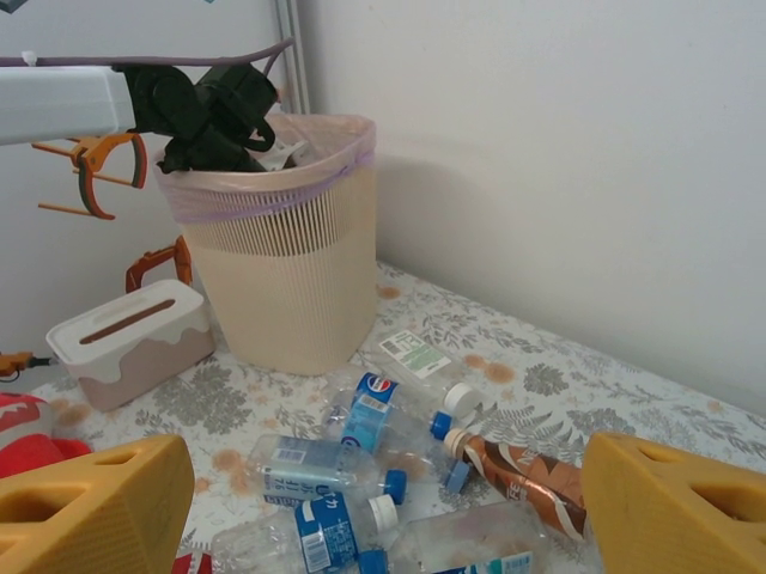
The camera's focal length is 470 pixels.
**left/right distance from the fingertips to the brown-labelled bottle at (527, 472)
[a] left: 135 millimeters
[b] right: 135 millimeters**
b

**Homework: in the wrist camera image, how far above or below the gripper axis is the brown-labelled bottle at (527, 472)?
[a] up: 284 millimeters
[b] down: 284 millimeters**
b

**Tell me how much farther the gripper must advance to line up with the brown-labelled bottle at (527, 472).
[a] 252 millimeters
[b] 469 millimeters**
a

